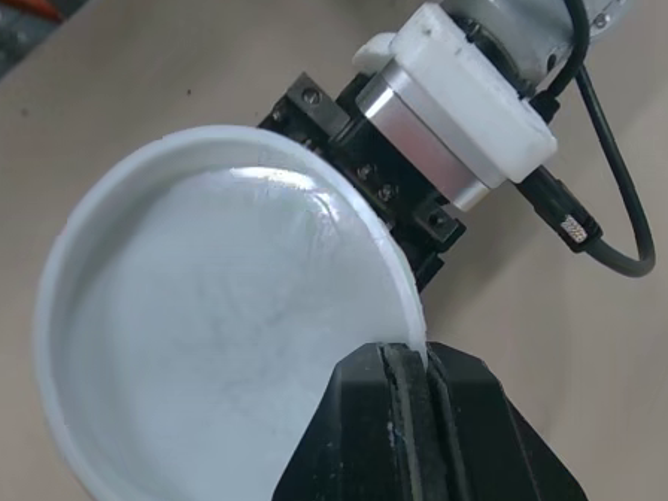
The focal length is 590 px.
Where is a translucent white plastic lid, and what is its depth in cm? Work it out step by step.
Position in the image: (222, 269)
Edges: (86, 489), (333, 171)
Size in pixels = √((333 - 86)² + (489 - 171)²) = 403 px
Actual size ≈ 7.0 cm
Depth = focal length · actual size / size in pixels = 590 · 7.0 / 403 = 10.2 cm
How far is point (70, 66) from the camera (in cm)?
22.3
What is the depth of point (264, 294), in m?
0.109
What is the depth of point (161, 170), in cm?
10.3
